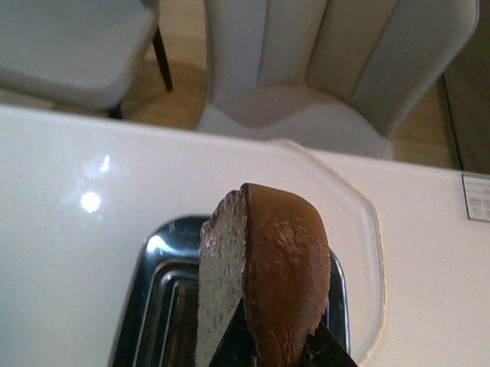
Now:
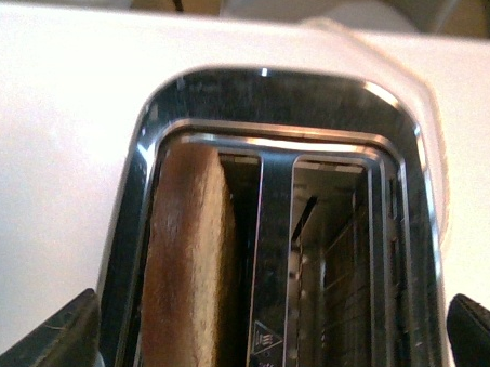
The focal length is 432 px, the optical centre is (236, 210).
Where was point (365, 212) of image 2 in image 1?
hidden
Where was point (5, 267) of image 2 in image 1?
[7, 344]
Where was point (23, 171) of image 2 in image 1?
[28, 258]
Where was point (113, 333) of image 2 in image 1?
out of view
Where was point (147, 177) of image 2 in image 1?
[145, 301]
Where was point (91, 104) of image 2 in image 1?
[91, 202]
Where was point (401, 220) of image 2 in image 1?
hidden
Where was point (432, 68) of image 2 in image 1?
[375, 187]
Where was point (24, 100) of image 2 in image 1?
[34, 195]
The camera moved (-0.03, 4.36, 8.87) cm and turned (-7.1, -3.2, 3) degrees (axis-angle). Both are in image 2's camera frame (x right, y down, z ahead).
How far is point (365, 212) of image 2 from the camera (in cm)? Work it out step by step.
In image 1: hidden, so can't triangulate
Estimated depth ≈ 21.7 cm
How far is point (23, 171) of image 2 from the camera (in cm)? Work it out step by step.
In image 1: (28, 258)
Lens distortion: small
Without the rotation = (28, 258) rotated by (7.1, 3.2, -3) degrees = (60, 214)
Shift in y = 214 − 171 = 43 px
Pixels from centre = 214 − 210 = 4 px
Depth = (focal length × move down − pixels from centre × move ahead) ÷ shift = (432 × 4.36 − 4 × 8.87) ÷ 43 = (1883.52 − 35.48) ÷ 43 = 1848.04 ÷ 43 = 43.0 cm
